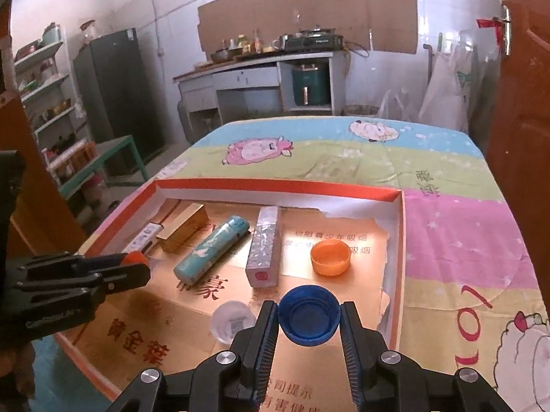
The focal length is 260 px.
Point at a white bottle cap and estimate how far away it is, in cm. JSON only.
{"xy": [233, 316], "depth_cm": 16.1}
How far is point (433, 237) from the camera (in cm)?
21.8
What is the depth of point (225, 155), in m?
0.394
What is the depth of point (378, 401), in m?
0.062
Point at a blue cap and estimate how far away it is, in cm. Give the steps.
Pixel: (310, 312)
Endpoints: (309, 284), (309, 346)
Apparent size = 346 − 284 = 62 px
Actual size ≈ 3.1 cm
Depth = focal length × actual size / apparent size = 260 × 3.1 / 62 = 13.0 cm
